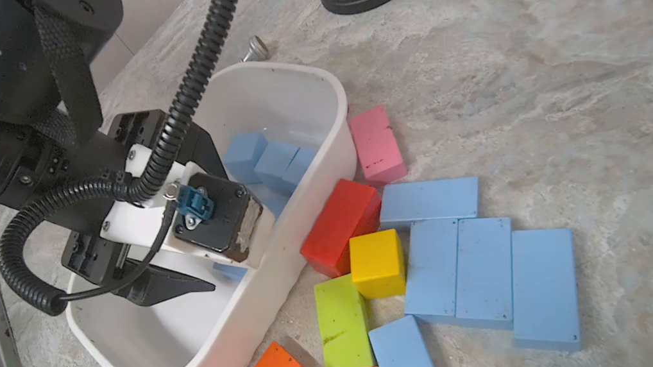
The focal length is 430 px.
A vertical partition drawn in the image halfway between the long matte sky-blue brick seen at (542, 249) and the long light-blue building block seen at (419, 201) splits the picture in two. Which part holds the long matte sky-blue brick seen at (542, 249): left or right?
right

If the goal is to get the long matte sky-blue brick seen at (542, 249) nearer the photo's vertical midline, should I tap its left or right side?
right

